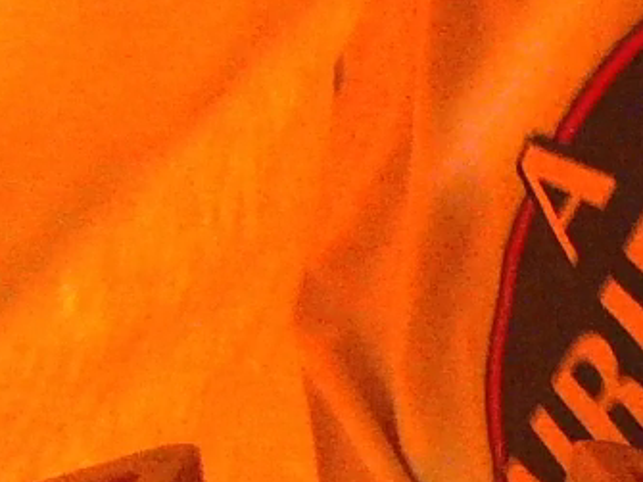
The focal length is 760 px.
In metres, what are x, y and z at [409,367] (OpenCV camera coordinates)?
(0.021, 0.029, 0.175)

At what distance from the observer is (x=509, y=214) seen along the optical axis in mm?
144

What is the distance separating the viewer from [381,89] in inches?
7.34

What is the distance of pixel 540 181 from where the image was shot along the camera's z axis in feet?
0.444

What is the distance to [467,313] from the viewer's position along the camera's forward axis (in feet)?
0.515

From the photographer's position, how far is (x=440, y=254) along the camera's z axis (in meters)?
0.164

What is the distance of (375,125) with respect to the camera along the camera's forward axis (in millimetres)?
189

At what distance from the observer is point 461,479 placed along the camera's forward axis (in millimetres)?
161

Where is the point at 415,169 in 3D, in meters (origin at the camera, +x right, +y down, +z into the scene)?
(0.022, -0.016, 0.170)

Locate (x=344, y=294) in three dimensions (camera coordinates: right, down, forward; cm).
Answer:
(0.7, 1.4, 20.8)

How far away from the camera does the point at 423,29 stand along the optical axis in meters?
0.165

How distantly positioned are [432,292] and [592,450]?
0.265 feet

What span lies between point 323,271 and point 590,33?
0.112m

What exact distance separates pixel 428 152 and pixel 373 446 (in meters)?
0.077

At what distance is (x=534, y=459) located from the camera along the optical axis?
14.0 cm
